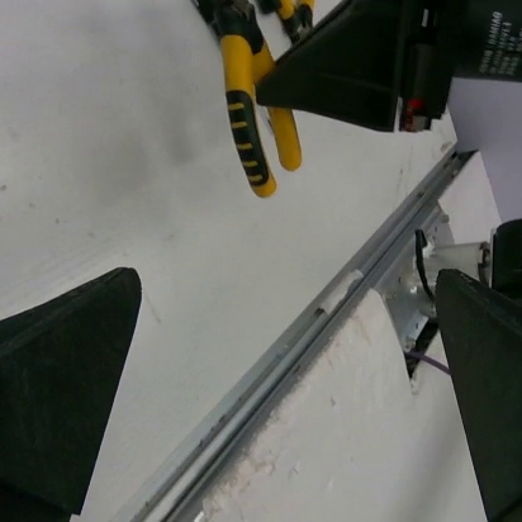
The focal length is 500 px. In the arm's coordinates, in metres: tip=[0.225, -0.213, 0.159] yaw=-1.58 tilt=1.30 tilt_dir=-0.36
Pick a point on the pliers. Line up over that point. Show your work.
Pliers: at (246, 53)
Spot straight below the gripper: (41, 308)
Error right in the picture ≈ 0.037 m
Error up in the picture ≈ 0.120 m
Picture right, in the arm's axes = (cos(yaw), sin(yaw)) = (cos(-1.58), sin(-1.58)) = (-0.009, -1.000)
Picture up, in the arm's axes = (-sin(yaw), cos(yaw)) = (1.000, -0.009)
Move = error right × picture right + error up × picture up = 0.037 × (-0.009, -1.000) + 0.120 × (1.000, -0.009) = (0.120, -0.038) m
Goal = tip + move = (0.225, -0.213) + (0.120, -0.038) = (0.345, -0.251) m
Distance to move = √(0.120² + (-0.038)²) = 0.126 m
Lined up before the move (within 0.02 m)? 0.126 ≥ 0.02, so no
